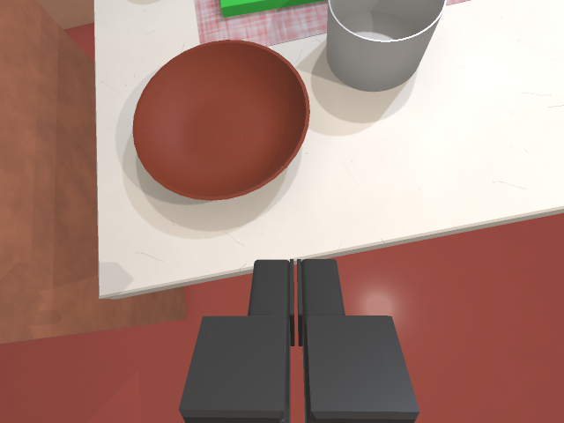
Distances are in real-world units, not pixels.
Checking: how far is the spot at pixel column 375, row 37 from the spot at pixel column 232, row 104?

145 millimeters

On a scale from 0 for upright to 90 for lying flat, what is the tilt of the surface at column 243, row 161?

89 deg

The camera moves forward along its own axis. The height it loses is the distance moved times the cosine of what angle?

17 deg

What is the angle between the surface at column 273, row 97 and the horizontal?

30 deg

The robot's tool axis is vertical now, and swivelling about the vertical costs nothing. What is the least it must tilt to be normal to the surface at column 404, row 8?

89 deg

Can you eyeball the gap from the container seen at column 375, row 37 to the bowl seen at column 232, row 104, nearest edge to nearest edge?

36 millimeters

